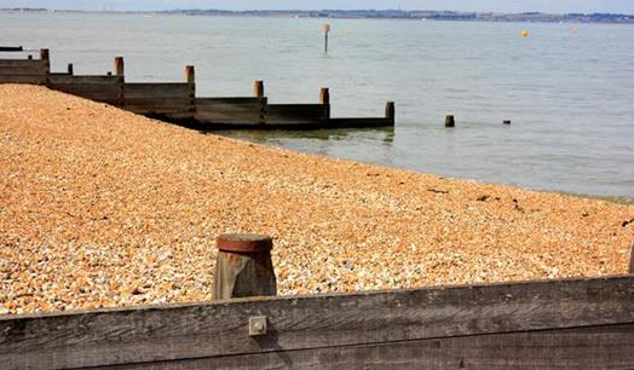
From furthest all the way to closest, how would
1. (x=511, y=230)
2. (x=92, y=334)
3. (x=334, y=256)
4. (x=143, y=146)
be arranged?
1. (x=143, y=146)
2. (x=511, y=230)
3. (x=334, y=256)
4. (x=92, y=334)

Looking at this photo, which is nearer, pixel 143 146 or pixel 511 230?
pixel 511 230

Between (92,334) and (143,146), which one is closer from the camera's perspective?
(92,334)

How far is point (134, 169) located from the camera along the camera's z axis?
563 inches

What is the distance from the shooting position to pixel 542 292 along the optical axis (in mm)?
4835

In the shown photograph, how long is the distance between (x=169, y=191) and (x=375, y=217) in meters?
2.64

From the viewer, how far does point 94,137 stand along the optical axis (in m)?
18.8

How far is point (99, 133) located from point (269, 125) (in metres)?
11.0

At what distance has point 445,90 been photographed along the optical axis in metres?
56.2

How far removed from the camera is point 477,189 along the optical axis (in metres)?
17.9

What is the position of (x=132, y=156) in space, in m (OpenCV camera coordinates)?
(-3.03, -0.47, 16.19)

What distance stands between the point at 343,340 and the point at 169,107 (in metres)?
24.7

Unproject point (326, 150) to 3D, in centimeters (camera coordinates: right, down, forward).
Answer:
(25, -96, 2737)

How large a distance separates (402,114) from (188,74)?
13555mm

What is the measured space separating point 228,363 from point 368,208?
27.6 feet

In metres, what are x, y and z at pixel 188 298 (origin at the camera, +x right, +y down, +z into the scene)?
(-0.93, 0.81, 7.08)

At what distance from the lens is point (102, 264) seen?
814 centimetres

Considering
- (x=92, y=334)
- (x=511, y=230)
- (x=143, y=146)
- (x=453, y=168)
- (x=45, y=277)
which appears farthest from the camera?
(x=453, y=168)

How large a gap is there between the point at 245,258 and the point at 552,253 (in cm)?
700

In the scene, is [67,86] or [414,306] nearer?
[414,306]

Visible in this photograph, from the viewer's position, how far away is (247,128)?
29.9 meters

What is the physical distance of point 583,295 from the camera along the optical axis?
4.92 m

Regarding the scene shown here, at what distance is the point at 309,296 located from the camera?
4491 mm
